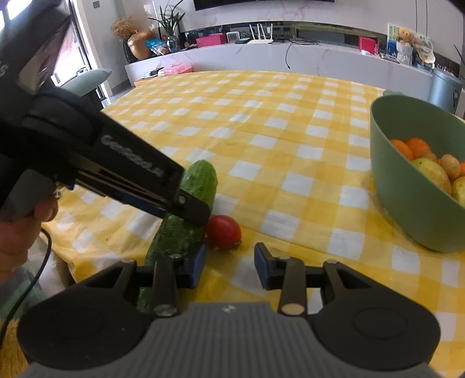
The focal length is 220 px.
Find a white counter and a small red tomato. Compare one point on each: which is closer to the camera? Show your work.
White counter: at (290, 55), depth ≈ 133.5 cm
Small red tomato: at (223, 232), depth ≈ 16.5 cm
Depths: 16.5 < 133.5
Answer: small red tomato
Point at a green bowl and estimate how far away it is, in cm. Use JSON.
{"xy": [407, 186], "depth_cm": 11.7}
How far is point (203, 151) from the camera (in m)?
0.281
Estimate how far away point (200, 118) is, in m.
0.353
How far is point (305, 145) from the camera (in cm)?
26.1
